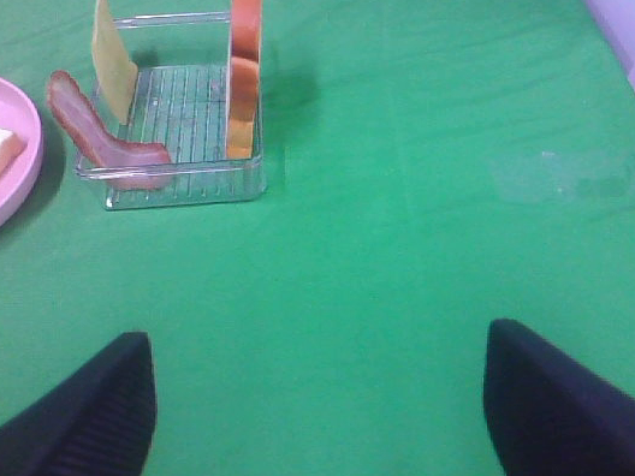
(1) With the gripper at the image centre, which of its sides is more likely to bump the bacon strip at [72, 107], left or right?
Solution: Left
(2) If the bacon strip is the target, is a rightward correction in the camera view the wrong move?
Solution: Yes
